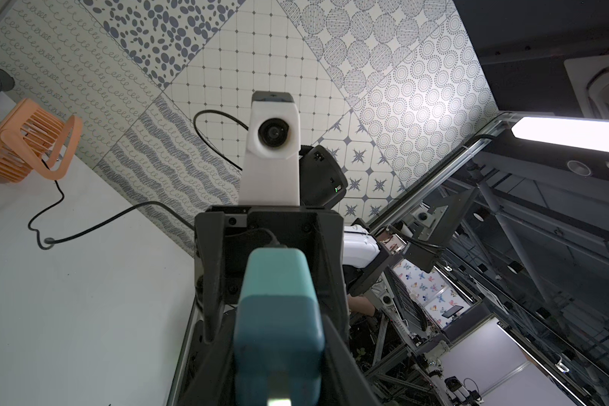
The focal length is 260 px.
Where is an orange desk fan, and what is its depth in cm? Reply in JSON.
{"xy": [8, 156], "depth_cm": 39.2}
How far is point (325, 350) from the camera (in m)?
0.076
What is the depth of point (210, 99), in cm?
61.9
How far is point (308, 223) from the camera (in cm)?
18.0
